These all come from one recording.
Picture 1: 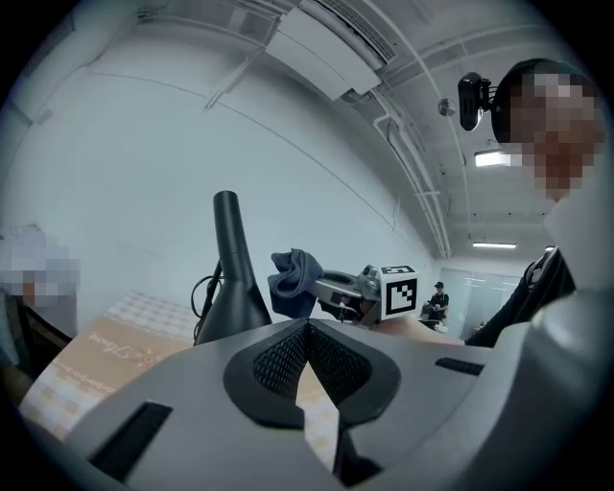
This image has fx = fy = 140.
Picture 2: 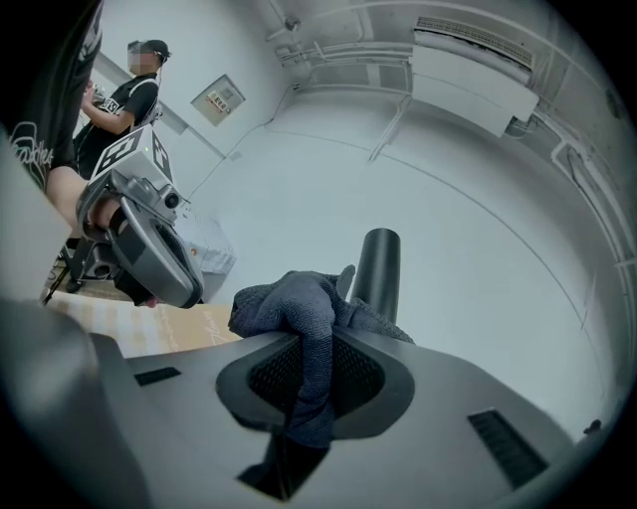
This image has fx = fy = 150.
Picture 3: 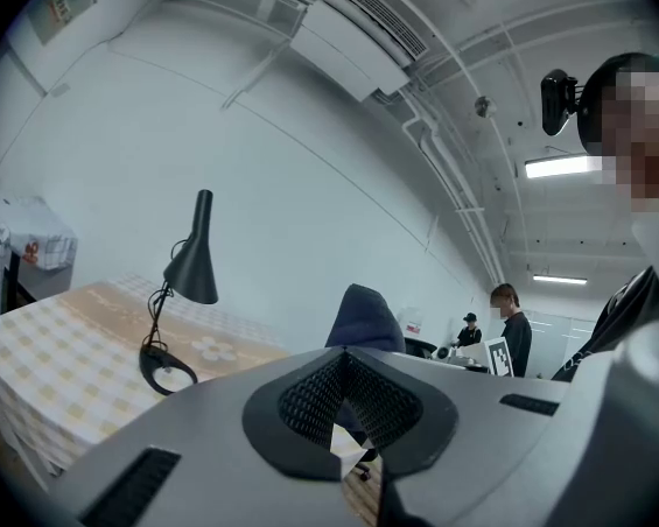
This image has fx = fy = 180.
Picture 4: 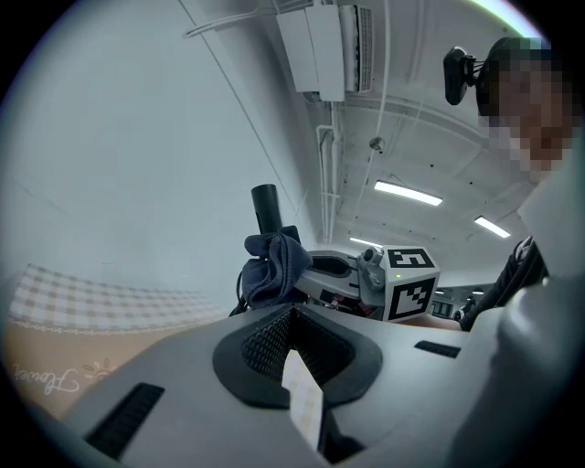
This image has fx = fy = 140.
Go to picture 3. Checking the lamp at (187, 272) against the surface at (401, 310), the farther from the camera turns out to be the surface at (401, 310).
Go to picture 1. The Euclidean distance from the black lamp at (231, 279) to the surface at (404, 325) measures 0.288 m.
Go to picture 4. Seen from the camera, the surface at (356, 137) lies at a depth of 2.169 m.
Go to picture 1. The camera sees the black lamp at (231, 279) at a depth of 0.186 m.
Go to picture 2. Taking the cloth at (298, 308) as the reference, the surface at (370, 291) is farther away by 0.037 m.
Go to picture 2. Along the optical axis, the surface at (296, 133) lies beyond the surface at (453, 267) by 0.793 m.
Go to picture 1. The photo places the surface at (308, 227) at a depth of 1.236 m.
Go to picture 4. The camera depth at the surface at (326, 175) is 2.252 m.
